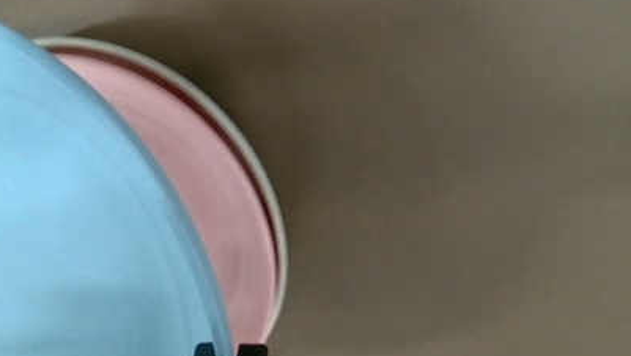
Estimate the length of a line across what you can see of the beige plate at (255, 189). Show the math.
Actual span ~ 14.0 cm
Edge pixels: (110, 44), (281, 303)
Span in the image = sqrt((281 - 110)**2 + (303 - 44)**2) = 310 px
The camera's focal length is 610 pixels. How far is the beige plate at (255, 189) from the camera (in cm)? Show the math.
Depth = focal length * actual span / span in the image = 610 * 14.0 / 310 = 27.5 cm
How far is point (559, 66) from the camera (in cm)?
24.7
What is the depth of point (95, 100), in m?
0.153
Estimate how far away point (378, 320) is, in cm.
30.9
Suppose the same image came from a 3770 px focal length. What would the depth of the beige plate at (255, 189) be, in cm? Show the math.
Depth = focal length * actual span / span in the image = 3770 * 14.0 / 310 = 170.3 cm
